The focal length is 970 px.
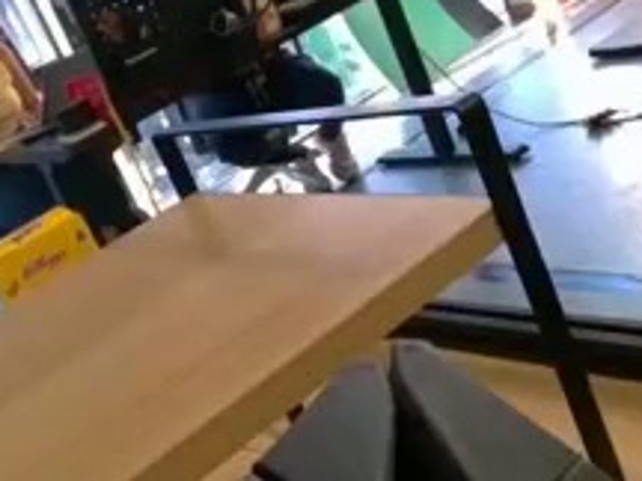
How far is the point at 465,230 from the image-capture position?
28.4 cm

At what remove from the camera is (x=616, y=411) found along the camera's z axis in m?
0.42

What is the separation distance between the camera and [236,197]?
411 millimetres

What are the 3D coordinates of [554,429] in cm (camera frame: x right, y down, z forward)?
(10.2, 8.3, 42.9)

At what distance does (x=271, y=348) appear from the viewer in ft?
0.85

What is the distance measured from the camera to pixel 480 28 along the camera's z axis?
3499 mm

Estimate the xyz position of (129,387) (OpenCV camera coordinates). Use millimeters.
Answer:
(-54, 41, 269)

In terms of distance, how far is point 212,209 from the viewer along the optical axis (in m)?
0.40

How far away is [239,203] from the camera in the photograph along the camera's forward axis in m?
0.40

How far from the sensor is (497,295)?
0.53 m

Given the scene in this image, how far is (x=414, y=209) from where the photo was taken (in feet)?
1.02

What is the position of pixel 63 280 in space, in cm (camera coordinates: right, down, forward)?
(-10.7, 1.7, 39.7)
